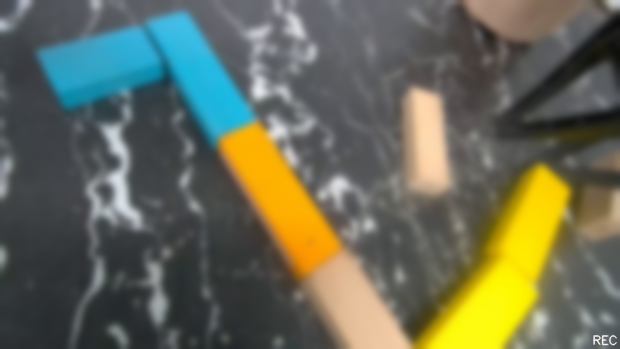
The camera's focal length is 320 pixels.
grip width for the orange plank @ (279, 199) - 3.0 cm
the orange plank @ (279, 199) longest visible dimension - 8.6 cm
